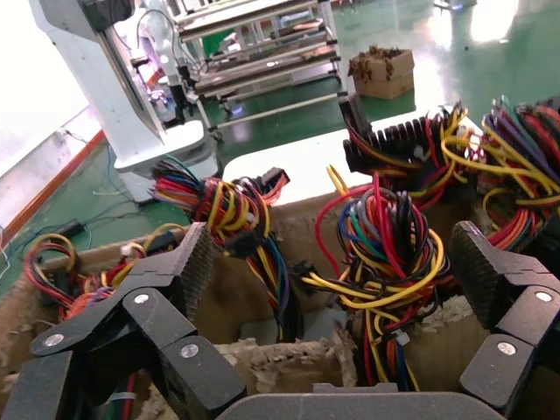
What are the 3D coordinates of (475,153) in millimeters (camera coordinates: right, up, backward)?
(107, 31, -201)

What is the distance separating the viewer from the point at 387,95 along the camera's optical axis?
112.05 inches

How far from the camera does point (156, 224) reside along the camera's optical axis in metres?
2.397

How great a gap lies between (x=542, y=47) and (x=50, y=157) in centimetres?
417.8

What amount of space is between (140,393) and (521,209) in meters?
0.218

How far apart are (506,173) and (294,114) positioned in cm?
308.4

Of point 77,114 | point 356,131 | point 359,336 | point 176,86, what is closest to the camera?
point 359,336

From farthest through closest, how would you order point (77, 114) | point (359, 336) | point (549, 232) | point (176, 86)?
1. point (77, 114)
2. point (176, 86)
3. point (359, 336)
4. point (549, 232)

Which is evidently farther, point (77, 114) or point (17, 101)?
point (77, 114)

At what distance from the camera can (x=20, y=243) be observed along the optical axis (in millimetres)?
2725

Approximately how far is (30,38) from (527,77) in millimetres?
4033

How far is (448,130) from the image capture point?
0.197 metres

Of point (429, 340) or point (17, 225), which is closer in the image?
point (429, 340)

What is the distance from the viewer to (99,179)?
10.705 ft

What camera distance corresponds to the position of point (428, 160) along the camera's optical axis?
212 millimetres

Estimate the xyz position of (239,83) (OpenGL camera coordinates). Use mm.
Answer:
(-295, 937, -2855)

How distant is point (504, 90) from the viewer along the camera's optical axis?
256.6 cm

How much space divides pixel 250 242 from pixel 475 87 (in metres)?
3.038

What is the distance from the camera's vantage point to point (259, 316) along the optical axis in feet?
0.951

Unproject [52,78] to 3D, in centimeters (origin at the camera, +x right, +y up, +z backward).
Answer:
(-206.0, 119.6, -358.8)

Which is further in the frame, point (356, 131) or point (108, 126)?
point (108, 126)

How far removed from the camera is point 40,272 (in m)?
0.239

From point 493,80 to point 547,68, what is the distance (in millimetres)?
374
